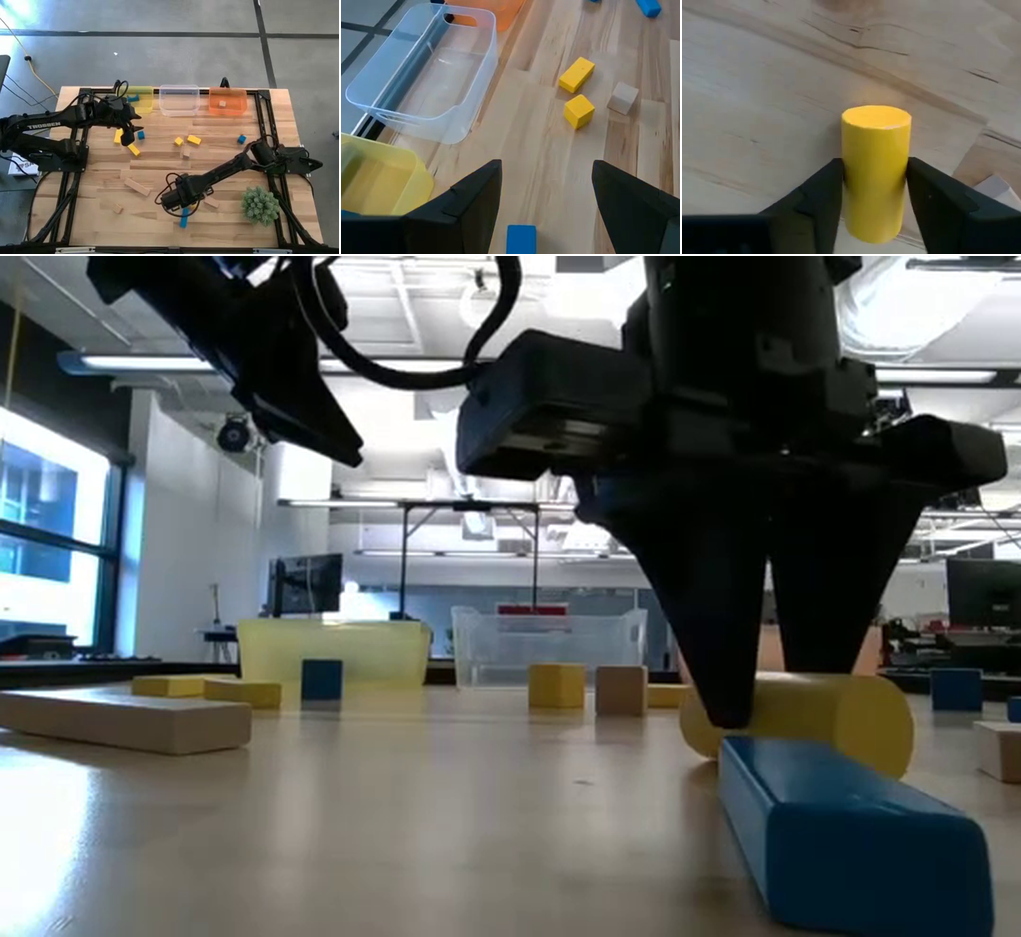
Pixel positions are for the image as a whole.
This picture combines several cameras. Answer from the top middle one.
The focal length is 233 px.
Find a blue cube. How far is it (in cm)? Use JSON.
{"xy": [521, 239], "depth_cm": 23.8}
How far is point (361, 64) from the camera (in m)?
1.661
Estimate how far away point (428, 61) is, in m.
0.402
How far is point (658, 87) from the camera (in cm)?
36.1
